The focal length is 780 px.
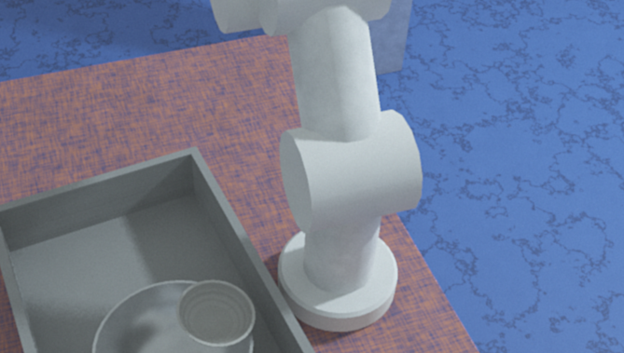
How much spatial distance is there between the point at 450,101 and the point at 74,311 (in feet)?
4.879

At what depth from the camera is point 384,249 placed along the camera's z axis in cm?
92.9

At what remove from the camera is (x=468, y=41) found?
237.7 cm

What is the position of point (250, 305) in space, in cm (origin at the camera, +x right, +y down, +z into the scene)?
(-6.5, 13.6, 82.2)

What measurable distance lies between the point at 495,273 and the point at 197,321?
3.540 ft

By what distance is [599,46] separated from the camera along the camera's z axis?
2.389 metres

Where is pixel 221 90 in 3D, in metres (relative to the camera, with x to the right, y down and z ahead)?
(-0.138, -0.131, 1.179)

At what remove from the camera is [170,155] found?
0.968 m

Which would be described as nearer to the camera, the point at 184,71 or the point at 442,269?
the point at 184,71

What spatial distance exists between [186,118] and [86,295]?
329 mm

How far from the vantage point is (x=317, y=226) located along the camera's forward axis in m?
0.763

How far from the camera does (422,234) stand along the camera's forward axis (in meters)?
1.822

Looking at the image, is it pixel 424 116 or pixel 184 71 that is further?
pixel 424 116

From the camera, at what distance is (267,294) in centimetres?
84.0

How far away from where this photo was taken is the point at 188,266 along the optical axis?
937 millimetres

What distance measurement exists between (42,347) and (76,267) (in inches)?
4.40

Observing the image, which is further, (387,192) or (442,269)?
(442,269)

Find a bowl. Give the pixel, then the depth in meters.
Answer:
(215, 313), 0.826 meters
